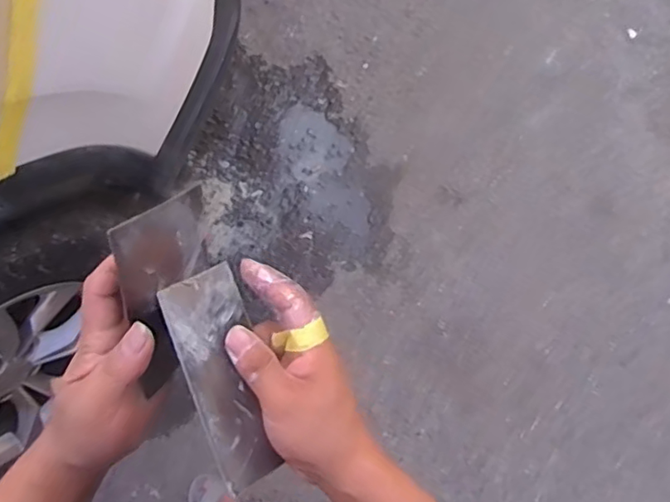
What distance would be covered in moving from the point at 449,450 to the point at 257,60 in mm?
1200

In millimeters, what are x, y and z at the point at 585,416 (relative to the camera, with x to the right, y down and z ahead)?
(581, 384, 1359)

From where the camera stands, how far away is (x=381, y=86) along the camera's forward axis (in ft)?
5.481

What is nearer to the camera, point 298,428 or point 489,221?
point 298,428

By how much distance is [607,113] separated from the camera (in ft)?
5.213

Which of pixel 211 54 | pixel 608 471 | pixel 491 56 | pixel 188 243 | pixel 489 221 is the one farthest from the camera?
pixel 491 56

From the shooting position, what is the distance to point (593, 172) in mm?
1524

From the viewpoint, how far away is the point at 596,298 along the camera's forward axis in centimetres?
144.2

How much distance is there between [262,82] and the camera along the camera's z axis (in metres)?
1.699

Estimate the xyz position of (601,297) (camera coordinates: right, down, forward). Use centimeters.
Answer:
(65.7, 11.5, 144.2)

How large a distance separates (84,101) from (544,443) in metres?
1.181

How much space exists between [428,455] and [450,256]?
483 millimetres

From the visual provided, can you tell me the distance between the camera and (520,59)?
163.8 centimetres

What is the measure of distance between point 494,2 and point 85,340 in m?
1.712

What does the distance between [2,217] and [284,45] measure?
1.124 m

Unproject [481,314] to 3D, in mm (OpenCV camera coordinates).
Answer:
(361, 156, 1441)

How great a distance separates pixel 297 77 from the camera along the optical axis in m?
1.694

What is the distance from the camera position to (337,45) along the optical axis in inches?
68.23

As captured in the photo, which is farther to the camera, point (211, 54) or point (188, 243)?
point (211, 54)

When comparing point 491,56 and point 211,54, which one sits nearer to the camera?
point 211,54

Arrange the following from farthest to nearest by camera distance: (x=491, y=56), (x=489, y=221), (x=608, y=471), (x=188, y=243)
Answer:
1. (x=491, y=56)
2. (x=489, y=221)
3. (x=608, y=471)
4. (x=188, y=243)

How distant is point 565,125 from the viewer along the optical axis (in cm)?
157.5

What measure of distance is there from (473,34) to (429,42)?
0.127 metres
